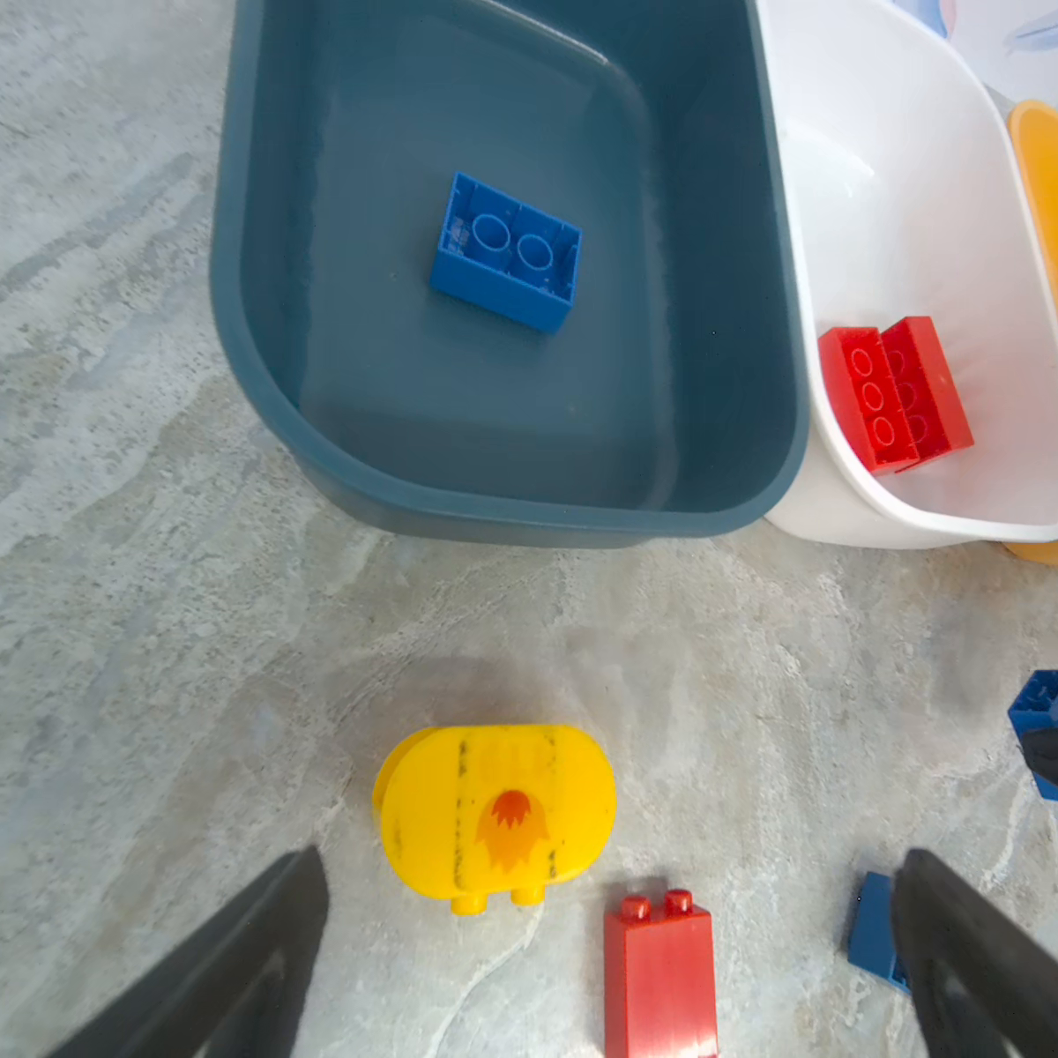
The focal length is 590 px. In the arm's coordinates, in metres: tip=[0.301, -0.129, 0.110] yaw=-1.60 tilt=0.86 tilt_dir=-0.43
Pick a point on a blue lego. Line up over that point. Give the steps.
Blue lego: at (506, 262)
Going straight down, the gripper lands at: (491, 831)
Offset right in the image: about -0.003 m
Offset up in the image: about 0.171 m
Image right, in the arm's axes = (cos(yaw), sin(yaw)) = (cos(-1.60), sin(-1.60)) = (-0.029, -1.000)
Image up, in the arm's axes = (-sin(yaw), cos(yaw)) = (1.000, -0.029)
Move = offset right * image right + offset up * image up = -0.003 * (-0.029, -1.000) + 0.171 * (1.000, -0.029) = (0.171, -0.002) m
Goal = tip + move = (0.301, -0.129) + (0.171, -0.002) = (0.472, -0.131) m
Length of the move = sqrt(0.171^2 + (-0.002)^2) = 0.171 m
Lined up already (within 0.02 m)? 0.171 >= 0.02, so no
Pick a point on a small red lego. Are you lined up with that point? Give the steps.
Small red lego: at (659, 942)
Going straight down, the gripper lands at: (491, 831)
Offset right in the image: about 0.059 m
Offset up in the image: about -0.034 m
Image right, in the arm's axes = (cos(yaw), sin(yaw)) = (cos(-1.60), sin(-1.60)) = (-0.029, -1.000)
Image up, in the arm's axes = (-sin(yaw), cos(yaw)) = (1.000, -0.029)
Move = offset right * image right + offset up * image up = 0.059 * (-0.029, -1.000) + (-0.034) * (1.000, -0.029) = (-0.036, -0.058) m
Goal = tip + move = (0.301, -0.129) + (-0.036, -0.058) = (0.265, -0.187) m
Length of the move = sqrt((-0.036)^2 + (-0.058)^2) = 0.068 m
Lined up (within 0.02 m)? 0.068 >= 0.02, so no
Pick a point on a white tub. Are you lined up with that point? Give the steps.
White tub: at (905, 200)
Going straight down, the gripper lands at: (491, 831)
Offset right in the image: about 0.227 m
Offset up in the image: about 0.298 m
Image right, in the arm's axes = (cos(yaw), sin(yaw)) = (cos(-1.60), sin(-1.60)) = (-0.029, -1.000)
Image up, in the arm's axes = (-sin(yaw), cos(yaw)) = (1.000, -0.029)
Move = offset right * image right + offset up * image up = 0.227 * (-0.029, -1.000) + 0.298 * (1.000, -0.029) = (0.291, -0.236) m
Goal = tip + move = (0.301, -0.129) + (0.291, -0.236) = (0.592, -0.365) m
Length of the move = sqrt(0.291^2 + (-0.236)^2) = 0.375 m
Lined up (within 0.02 m)? 0.375 >= 0.02, so no
